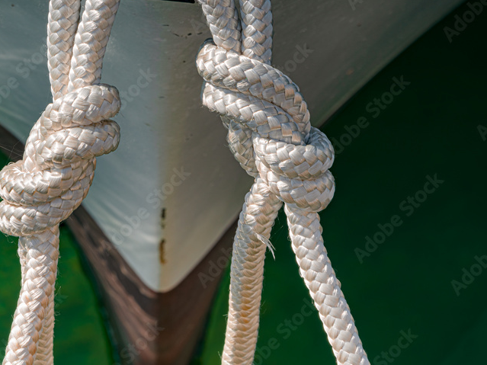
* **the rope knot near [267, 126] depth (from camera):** 0.547 meters
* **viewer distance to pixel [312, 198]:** 0.555 meters
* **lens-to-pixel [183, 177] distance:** 0.658 meters
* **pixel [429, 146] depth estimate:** 0.722 meters
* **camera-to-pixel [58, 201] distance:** 0.563 meters
